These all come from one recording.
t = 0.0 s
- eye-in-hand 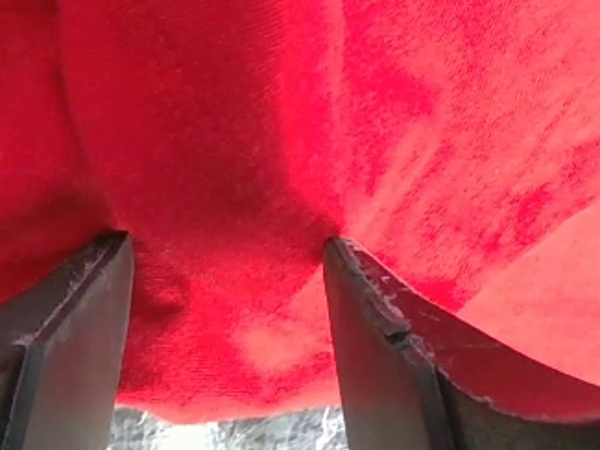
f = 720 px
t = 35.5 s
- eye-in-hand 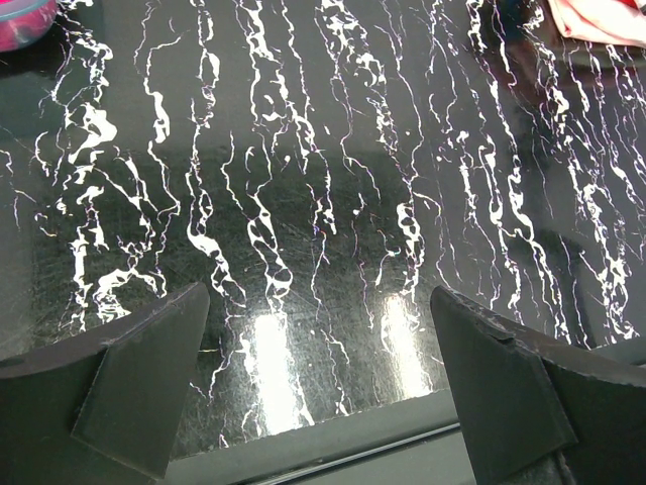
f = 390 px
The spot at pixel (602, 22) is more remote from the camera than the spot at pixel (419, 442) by 0.219m.
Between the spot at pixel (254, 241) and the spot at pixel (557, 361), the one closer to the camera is the spot at pixel (557, 361).
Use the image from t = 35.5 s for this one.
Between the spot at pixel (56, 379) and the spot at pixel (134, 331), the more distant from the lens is the spot at pixel (134, 331).
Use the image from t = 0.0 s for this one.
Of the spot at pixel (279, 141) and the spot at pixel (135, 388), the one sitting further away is the spot at pixel (135, 388).
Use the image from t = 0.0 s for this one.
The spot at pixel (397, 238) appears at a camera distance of 0.178m.
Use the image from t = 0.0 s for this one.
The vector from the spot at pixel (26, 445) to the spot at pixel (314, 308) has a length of 0.093m.
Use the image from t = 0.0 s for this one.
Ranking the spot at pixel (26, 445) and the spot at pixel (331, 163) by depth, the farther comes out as the spot at pixel (331, 163).
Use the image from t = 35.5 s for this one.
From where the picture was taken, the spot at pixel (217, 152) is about 0.380m away.
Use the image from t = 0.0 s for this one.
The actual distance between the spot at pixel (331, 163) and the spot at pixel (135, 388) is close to 0.063m.
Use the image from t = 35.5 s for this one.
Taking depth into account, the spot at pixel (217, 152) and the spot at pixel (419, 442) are 0.346m apart.
